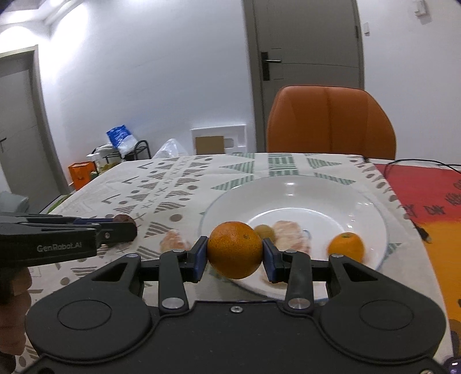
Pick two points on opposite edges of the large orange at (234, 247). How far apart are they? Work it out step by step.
Actual span ≈ 3.4 cm
Endpoints: (234, 221), (234, 278)
Span in pixels = 278 − 221 = 57 px
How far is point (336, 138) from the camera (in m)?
0.687
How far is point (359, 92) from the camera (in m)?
0.638
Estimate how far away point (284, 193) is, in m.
0.296
